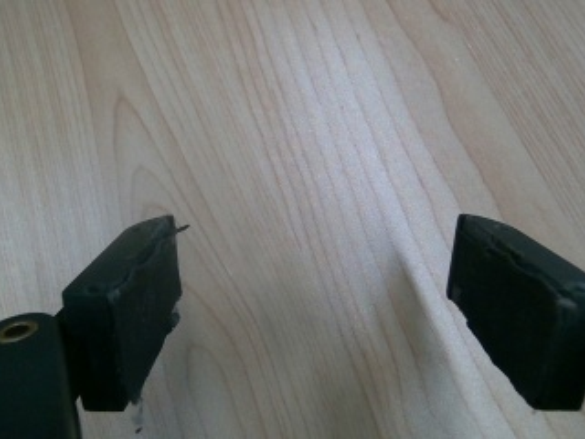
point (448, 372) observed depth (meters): 0.124
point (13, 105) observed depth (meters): 0.151
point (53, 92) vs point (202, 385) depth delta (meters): 0.027
